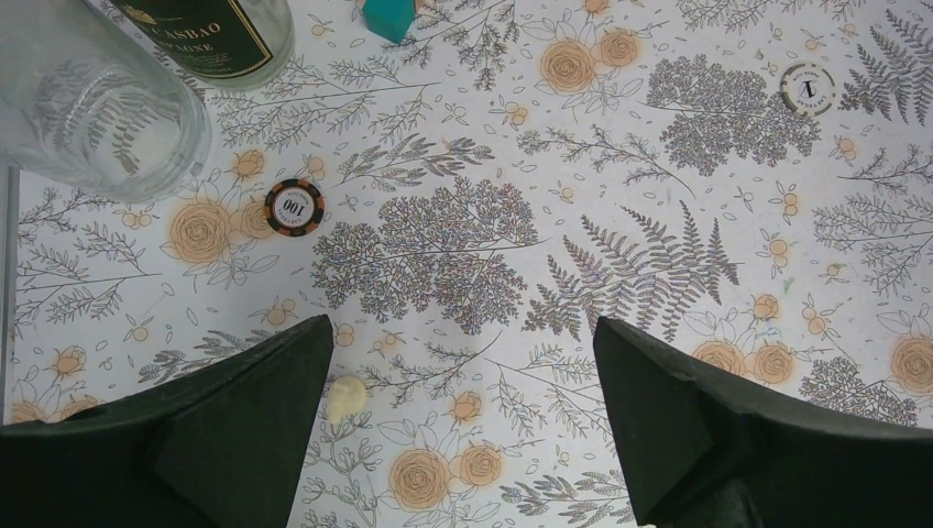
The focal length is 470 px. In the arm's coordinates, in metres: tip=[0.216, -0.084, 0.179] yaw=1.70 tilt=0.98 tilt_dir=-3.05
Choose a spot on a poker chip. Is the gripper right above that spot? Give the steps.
Poker chip: at (293, 198)
Going straight down, the gripper lands at: (450, 325)
Error right in the picture ≈ -0.107 m
Error up in the picture ≈ 0.084 m
Picture right, in the arm's axes = (cos(yaw), sin(yaw)) = (cos(1.70), sin(1.70)) = (-0.129, 0.992)
Picture up, in the arm's axes = (-sin(yaw), cos(yaw)) = (-0.992, -0.129)
Move = error right * picture right + error up * picture up = -0.107 * (-0.129, 0.992) + 0.084 * (-0.992, -0.129) = (-0.070, -0.117) m
Goal = tip + move = (0.216, -0.084) + (-0.070, -0.117) = (0.146, -0.201) m
Length of the move = sqrt((-0.070)^2 + (-0.117)^2) = 0.136 m
Lined up (within 0.02 m)? 0.136 >= 0.02, so no
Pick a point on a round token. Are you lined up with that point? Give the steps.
Round token: at (808, 85)
Going straight down, the gripper lands at: (450, 325)
Error right in the picture ≈ 0.260 m
Error up in the picture ≈ 0.175 m
Picture right, in the arm's axes = (cos(yaw), sin(yaw)) = (cos(1.70), sin(1.70)) = (-0.129, 0.992)
Picture up, in the arm's axes = (-sin(yaw), cos(yaw)) = (-0.992, -0.129)
Move = error right * picture right + error up * picture up = 0.260 * (-0.129, 0.992) + 0.175 * (-0.992, -0.129) = (-0.207, 0.235) m
Goal = tip + move = (0.216, -0.084) + (-0.207, 0.235) = (0.009, 0.151) m
Length of the move = sqrt((-0.207)^2 + 0.235^2) = 0.313 m
Lined up (within 0.02 m)? 0.313 >= 0.02, so no
